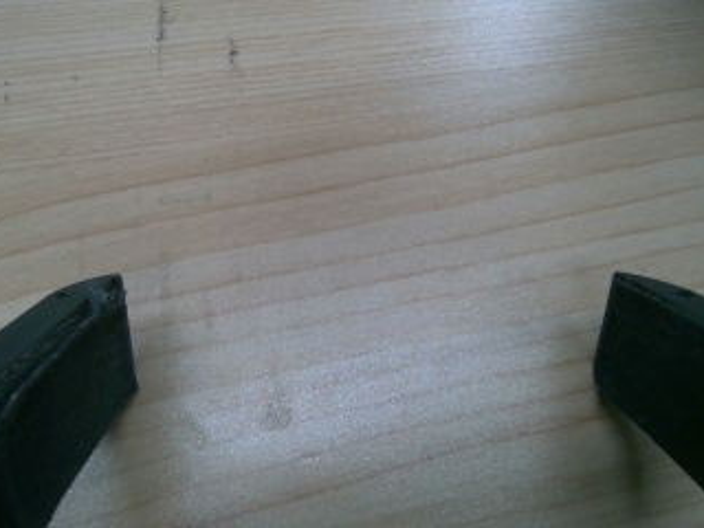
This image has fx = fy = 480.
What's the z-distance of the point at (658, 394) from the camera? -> 8.0 centimeters
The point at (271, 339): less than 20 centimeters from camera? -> yes
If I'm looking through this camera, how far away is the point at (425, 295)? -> 11.4 centimeters
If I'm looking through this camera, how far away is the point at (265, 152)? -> 12.7 centimeters
